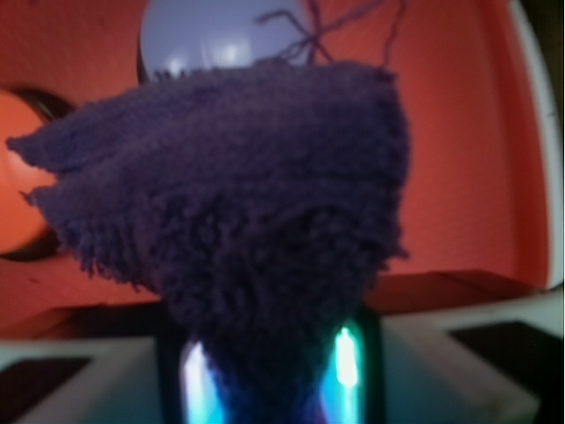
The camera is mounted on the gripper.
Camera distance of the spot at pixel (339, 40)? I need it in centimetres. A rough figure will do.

15 cm

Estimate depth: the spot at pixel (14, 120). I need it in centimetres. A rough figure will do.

11 cm

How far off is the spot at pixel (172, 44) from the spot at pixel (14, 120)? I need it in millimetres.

70 mm

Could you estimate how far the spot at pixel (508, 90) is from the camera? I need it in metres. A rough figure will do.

0.16 m

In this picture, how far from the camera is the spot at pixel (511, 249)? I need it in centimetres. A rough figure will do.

18 cm

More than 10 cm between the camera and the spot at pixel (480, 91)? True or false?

true

